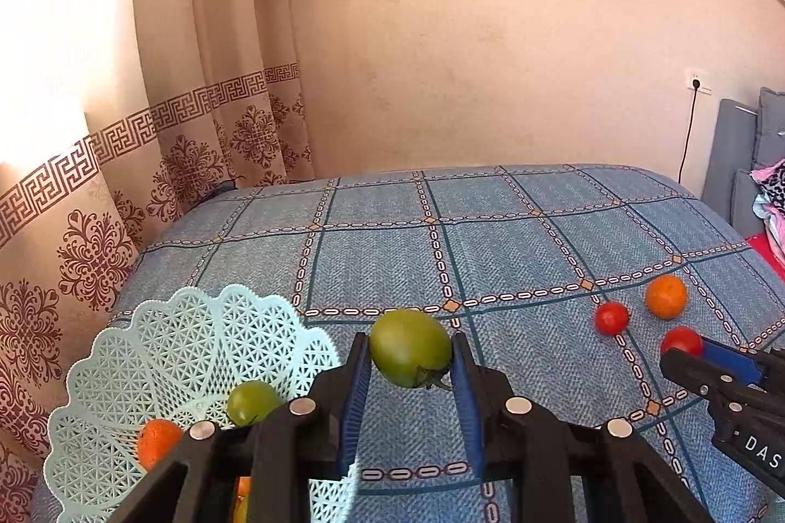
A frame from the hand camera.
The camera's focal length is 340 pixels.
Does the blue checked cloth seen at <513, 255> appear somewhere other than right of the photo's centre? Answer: No
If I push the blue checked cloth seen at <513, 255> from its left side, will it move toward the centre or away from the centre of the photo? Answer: Away from the centre
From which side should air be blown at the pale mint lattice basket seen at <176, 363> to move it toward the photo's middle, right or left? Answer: Left
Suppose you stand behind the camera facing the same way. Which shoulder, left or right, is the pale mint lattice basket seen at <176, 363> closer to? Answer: Left
